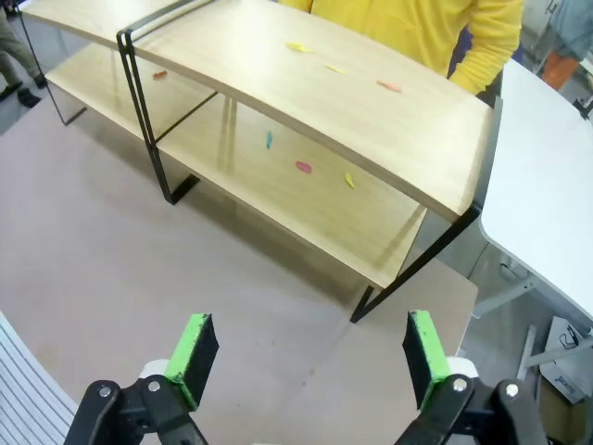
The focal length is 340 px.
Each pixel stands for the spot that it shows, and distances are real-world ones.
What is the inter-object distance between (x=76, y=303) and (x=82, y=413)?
54.4 centimetres

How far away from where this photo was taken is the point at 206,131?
49.9cm

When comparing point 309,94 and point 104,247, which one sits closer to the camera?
point 309,94

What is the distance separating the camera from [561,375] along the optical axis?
3.987ft

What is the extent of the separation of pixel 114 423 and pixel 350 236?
38.6 centimetres

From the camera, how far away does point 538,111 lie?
1.01 metres

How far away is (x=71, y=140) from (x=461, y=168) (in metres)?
0.80

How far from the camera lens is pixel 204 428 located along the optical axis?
0.44m

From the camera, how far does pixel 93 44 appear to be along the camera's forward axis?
0.61 meters

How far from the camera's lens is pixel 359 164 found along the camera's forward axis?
281mm

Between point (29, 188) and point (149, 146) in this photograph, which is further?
point (29, 188)

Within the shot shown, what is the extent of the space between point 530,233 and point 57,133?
48.05 inches

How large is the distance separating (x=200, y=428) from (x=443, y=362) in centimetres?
47.2

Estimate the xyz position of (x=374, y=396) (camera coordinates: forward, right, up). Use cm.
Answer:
(49.2, 12.9, -27.5)

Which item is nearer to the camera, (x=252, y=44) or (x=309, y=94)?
(x=309, y=94)

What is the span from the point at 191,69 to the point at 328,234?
260 mm

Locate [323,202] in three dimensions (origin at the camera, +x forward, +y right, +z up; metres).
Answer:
(0.459, 0.038, 0.035)

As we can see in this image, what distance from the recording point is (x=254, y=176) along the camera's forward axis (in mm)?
466

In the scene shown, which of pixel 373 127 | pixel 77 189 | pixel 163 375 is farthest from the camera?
pixel 77 189

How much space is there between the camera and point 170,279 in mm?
545

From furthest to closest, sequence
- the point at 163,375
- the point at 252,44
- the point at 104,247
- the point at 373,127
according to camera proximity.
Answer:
the point at 104,247 > the point at 252,44 > the point at 373,127 > the point at 163,375

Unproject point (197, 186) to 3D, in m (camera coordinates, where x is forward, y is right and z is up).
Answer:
(0.641, -0.194, 0.082)

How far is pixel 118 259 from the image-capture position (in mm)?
548
